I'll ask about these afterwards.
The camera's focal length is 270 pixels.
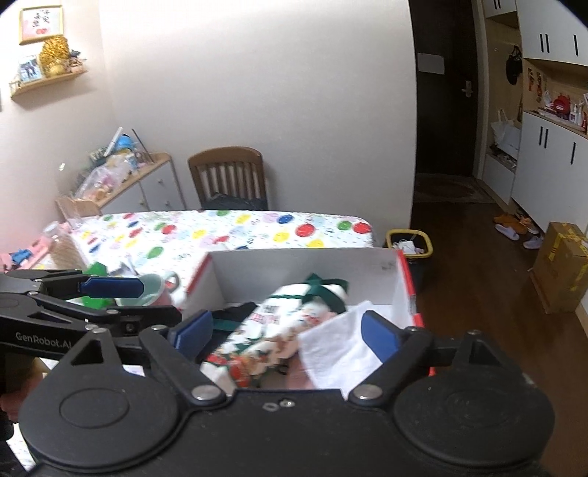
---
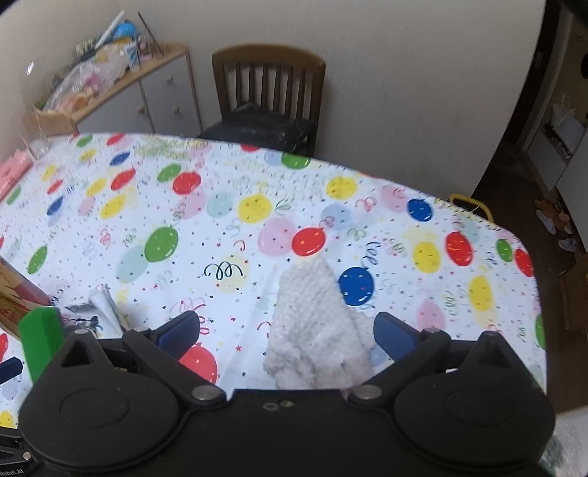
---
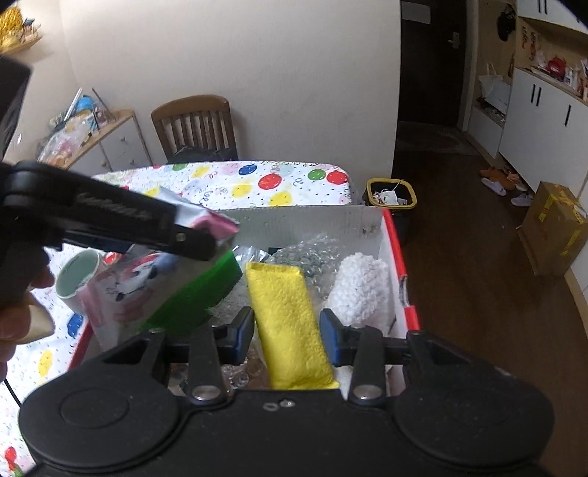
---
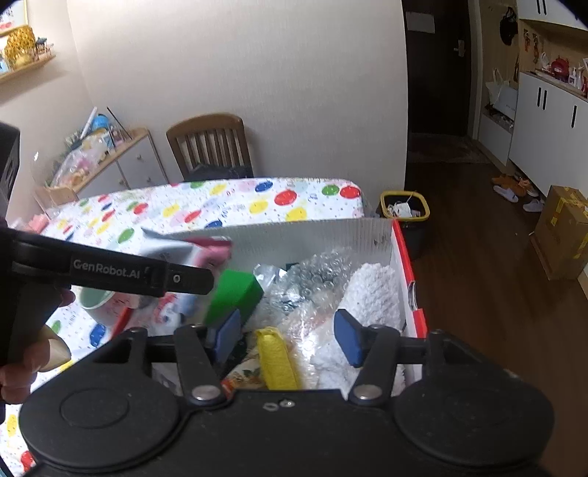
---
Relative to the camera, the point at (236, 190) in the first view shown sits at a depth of 55.3 inches.
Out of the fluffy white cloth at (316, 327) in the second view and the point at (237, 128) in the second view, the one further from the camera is the point at (237, 128) in the second view.
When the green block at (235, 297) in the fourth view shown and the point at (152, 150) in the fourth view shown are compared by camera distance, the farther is the point at (152, 150) in the fourth view shown.
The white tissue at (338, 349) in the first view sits 9.8 inches from the camera.
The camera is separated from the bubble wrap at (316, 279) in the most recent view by 10.5 inches.
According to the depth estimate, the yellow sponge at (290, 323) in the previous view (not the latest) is 5.1 inches from the camera.
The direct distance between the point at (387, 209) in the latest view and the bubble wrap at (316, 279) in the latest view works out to 43.3 inches.
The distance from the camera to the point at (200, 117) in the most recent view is 44.2 inches.
